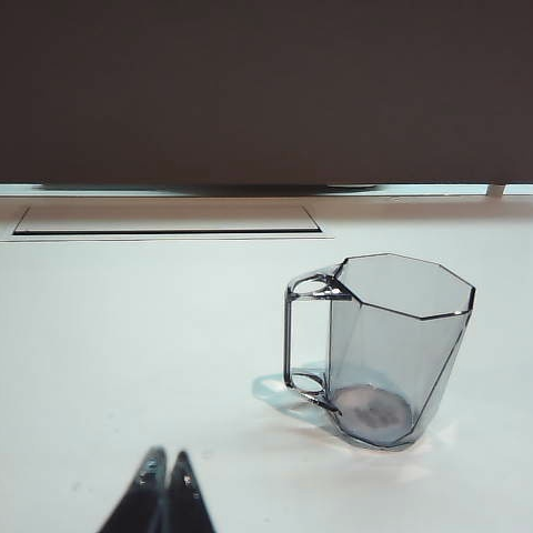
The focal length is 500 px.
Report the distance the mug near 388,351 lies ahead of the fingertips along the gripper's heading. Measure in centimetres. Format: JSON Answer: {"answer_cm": 15.8}
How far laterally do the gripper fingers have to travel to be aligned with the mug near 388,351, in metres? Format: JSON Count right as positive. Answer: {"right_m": 0.101}
